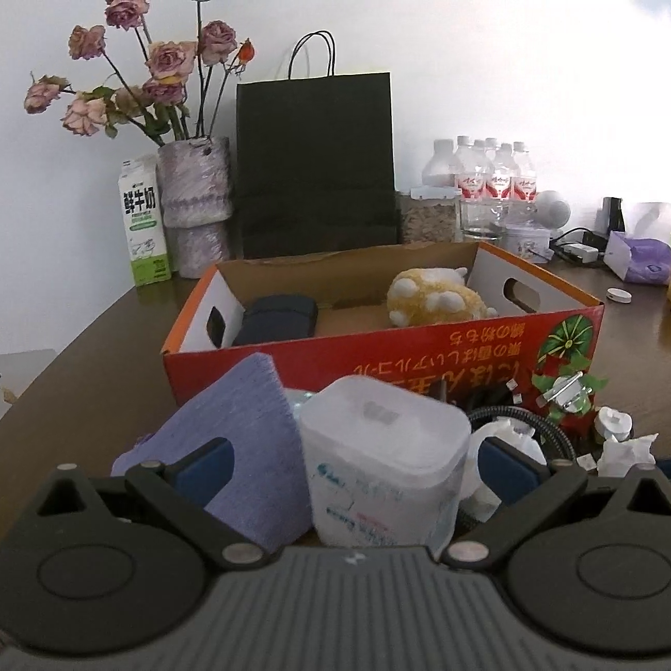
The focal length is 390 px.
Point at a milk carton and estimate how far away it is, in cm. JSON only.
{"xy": [137, 182], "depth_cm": 54.8}
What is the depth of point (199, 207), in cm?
56.2
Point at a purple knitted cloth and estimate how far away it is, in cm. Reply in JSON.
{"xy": [266, 501], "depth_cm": 17.4}
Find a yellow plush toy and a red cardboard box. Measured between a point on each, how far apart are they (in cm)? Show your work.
Yellow plush toy: at (424, 297), depth: about 36.0 cm
Red cardboard box: at (547, 320), depth: about 25.4 cm
Difference across the image: about 7.8 cm
Depth difference = 36.0 - 25.4 = 10.6 cm
Total distance = sqrt(difference across the image^2 + depth difference^2) = sqrt(7.8^2 + 10.6^2) = 13.2 cm
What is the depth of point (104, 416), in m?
0.28
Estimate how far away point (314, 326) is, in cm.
39.3
